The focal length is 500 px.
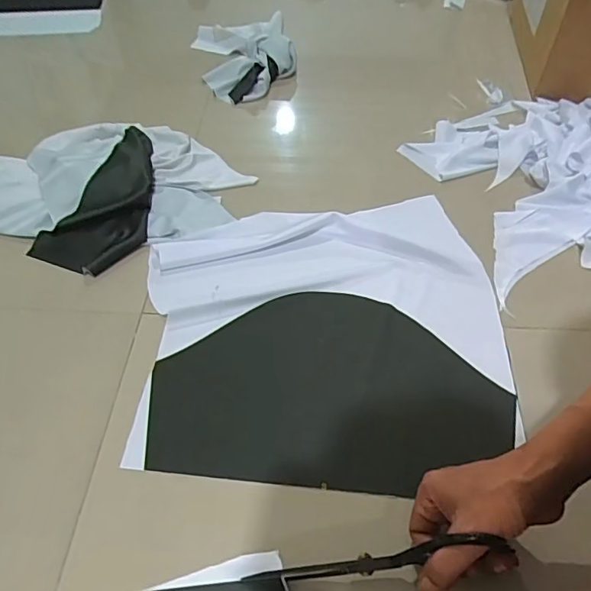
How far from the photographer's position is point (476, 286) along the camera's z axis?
0.637 m

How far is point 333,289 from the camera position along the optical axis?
0.648m

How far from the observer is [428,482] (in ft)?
1.424

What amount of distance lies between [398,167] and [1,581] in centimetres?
93.9

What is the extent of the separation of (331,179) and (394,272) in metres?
0.476

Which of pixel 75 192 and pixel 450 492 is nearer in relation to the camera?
pixel 450 492

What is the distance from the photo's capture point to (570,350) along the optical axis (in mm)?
598

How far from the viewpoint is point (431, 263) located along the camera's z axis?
672 millimetres

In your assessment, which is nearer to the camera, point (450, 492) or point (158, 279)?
point (450, 492)

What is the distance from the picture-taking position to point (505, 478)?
38.8 cm

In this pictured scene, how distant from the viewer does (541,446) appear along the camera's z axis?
0.391 meters

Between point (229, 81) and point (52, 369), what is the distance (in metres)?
0.637

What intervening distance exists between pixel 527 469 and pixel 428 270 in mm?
326

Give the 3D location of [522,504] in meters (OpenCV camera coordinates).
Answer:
(0.172, 0.158, 0.380)

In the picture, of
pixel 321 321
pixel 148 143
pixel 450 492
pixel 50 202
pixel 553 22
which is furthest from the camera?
pixel 553 22

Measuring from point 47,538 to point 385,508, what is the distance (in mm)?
309

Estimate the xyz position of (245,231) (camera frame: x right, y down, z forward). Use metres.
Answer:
(-0.070, -0.090, 0.703)

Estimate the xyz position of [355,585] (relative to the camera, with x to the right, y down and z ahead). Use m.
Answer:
(0.052, 0.252, 0.435)

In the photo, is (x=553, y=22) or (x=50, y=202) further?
(x=553, y=22)

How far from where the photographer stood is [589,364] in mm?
583

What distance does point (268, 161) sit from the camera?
103.4 centimetres

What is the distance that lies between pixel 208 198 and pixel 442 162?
1.269 feet

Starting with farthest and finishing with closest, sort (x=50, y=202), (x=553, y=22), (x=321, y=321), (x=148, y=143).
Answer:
(x=553, y=22) → (x=148, y=143) → (x=50, y=202) → (x=321, y=321)
